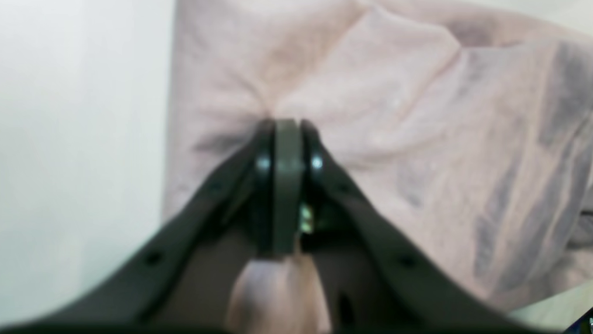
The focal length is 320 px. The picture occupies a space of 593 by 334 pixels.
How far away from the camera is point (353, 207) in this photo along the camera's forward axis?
81mm

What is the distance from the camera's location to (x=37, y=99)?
0.093m

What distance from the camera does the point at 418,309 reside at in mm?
55

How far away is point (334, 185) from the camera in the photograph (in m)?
0.090

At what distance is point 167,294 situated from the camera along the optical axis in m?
0.056

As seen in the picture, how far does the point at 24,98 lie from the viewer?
91mm

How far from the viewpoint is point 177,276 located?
2.38 inches

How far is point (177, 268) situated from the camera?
0.062 meters
